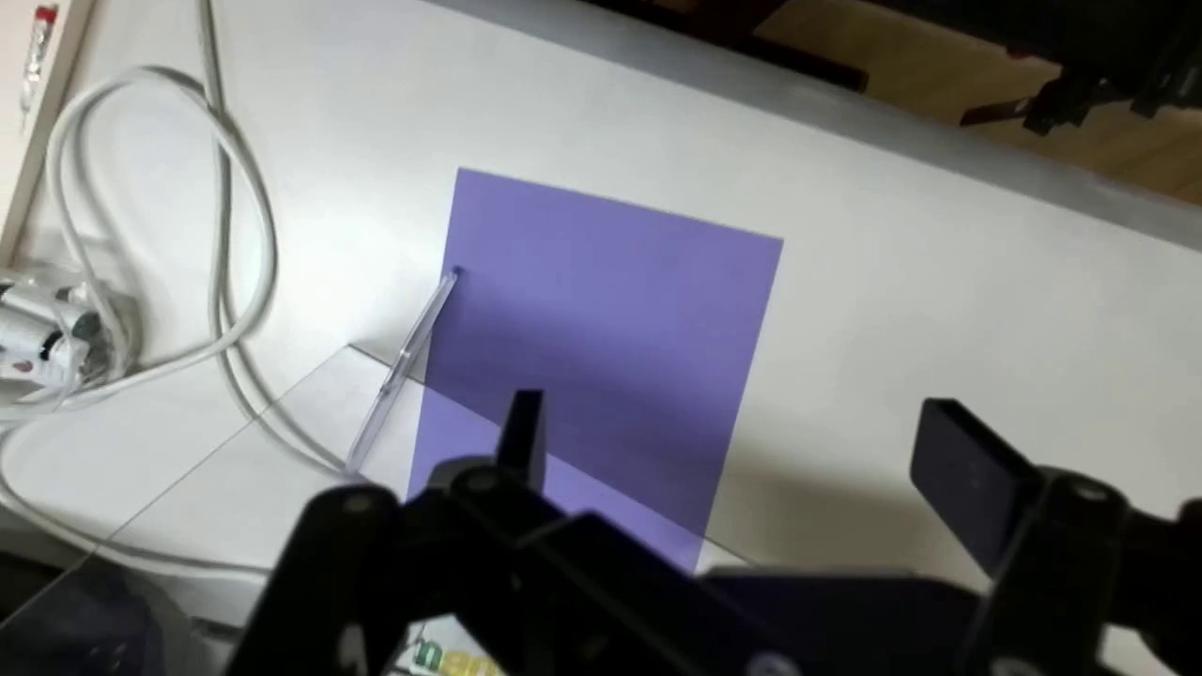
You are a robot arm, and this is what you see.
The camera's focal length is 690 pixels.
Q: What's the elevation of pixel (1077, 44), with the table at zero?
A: It's 2.0 inches up.
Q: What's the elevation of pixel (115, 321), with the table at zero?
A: It's 0.7 inches up.
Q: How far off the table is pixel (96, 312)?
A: Its height is 0.8 inches.
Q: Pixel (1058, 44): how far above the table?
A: It's 1.9 inches up.
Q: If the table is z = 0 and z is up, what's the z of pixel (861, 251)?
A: Its height is 0.0 inches.
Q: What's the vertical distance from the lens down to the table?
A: It's 21.6 inches up.
